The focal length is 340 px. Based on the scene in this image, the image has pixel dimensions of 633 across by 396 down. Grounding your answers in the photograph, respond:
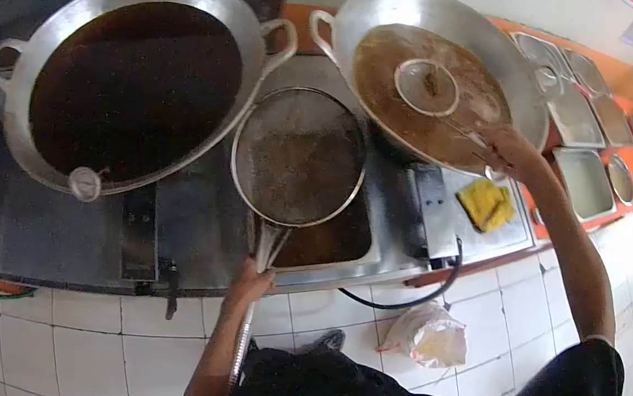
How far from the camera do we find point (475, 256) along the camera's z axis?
84.9 cm

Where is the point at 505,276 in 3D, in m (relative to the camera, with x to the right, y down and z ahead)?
(1.063, 0.483, 1.690)

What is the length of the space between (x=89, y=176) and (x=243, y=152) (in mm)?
354

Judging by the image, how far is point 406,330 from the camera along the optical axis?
1422mm

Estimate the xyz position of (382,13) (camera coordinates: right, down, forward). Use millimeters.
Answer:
(165, -451, 740)

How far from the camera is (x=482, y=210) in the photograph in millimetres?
852

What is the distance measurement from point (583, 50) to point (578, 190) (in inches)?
29.20

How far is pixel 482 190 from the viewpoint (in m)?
0.888

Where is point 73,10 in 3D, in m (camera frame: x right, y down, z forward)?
(-0.567, -0.402, 0.540)

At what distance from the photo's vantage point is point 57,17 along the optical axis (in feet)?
1.741

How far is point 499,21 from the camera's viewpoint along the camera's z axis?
104.9cm

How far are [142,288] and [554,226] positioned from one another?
2.427ft

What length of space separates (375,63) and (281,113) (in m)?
0.244

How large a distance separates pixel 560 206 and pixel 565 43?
4.158 ft

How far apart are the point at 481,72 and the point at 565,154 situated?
0.432 metres

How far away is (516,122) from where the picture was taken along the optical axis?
27.35 inches

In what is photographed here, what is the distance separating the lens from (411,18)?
0.767m

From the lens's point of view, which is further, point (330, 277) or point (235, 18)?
point (330, 277)

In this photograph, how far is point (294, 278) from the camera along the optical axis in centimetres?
66.0
